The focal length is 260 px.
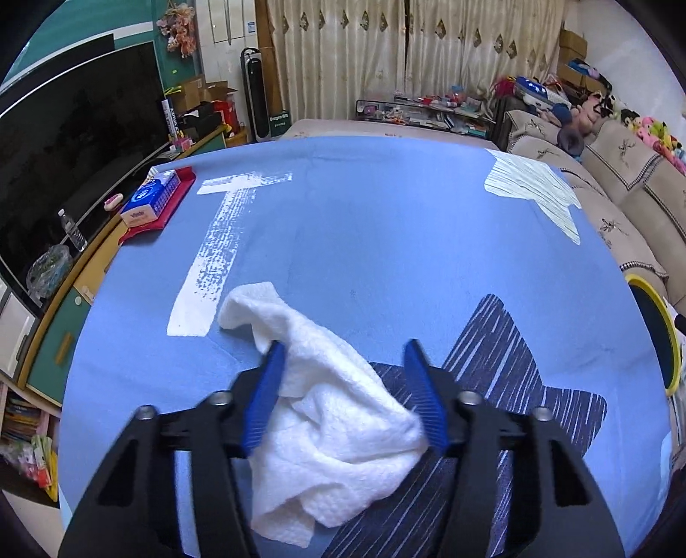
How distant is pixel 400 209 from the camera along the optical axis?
238mm

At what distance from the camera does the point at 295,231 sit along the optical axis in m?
0.222

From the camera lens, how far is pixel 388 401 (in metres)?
0.095

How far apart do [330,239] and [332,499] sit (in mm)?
183

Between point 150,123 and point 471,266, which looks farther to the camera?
point 150,123

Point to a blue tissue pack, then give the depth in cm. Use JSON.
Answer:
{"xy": [150, 201], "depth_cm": 22.4}

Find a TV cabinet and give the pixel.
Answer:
(55, 304)

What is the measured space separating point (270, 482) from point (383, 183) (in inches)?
10.61

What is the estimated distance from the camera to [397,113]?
201.4 centimetres

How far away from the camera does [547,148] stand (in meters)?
1.164

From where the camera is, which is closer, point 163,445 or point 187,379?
point 163,445

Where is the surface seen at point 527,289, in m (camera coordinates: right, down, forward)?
(0.156, 0.006, 0.180)

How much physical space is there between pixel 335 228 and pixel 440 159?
0.586 feet

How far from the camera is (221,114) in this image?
163.0cm

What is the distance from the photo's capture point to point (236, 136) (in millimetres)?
1820

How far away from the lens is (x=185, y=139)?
1.362m

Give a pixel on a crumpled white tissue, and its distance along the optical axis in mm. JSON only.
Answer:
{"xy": [326, 399], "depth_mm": 101}

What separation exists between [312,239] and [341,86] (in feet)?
8.743

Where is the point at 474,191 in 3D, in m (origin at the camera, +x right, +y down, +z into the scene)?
(0.153, -0.104, 0.261)

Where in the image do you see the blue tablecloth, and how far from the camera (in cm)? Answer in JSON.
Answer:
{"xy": [364, 240], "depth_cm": 21.4}

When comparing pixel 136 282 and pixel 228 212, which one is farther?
pixel 228 212
